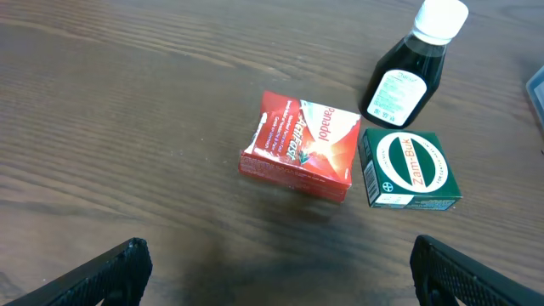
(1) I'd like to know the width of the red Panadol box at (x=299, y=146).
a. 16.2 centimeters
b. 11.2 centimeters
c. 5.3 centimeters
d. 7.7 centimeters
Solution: d
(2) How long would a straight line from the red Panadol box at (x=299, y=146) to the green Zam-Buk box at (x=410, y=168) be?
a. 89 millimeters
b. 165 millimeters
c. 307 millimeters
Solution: a
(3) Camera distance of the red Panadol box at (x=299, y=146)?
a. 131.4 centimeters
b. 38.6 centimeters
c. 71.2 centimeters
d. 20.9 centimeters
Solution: d
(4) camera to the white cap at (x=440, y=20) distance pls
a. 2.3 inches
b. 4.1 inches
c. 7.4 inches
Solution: c
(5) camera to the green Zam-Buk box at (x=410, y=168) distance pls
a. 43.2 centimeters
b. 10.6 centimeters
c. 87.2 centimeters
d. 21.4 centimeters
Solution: d
